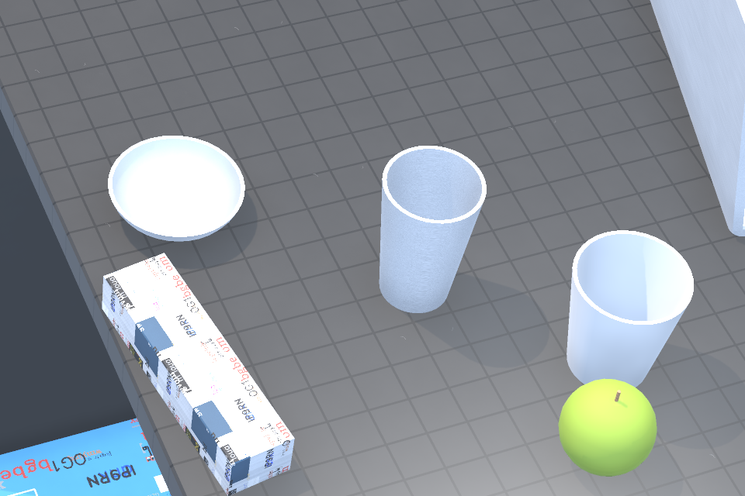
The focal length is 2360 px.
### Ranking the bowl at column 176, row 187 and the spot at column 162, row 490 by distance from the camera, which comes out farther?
the spot at column 162, row 490

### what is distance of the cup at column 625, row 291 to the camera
1.69m

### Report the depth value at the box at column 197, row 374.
1.60m

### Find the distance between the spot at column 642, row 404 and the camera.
1.60m

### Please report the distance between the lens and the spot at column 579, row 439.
1.60m

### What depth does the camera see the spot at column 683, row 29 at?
1.84m

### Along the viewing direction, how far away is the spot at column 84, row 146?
1.78m

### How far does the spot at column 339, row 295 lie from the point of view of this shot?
1.71m

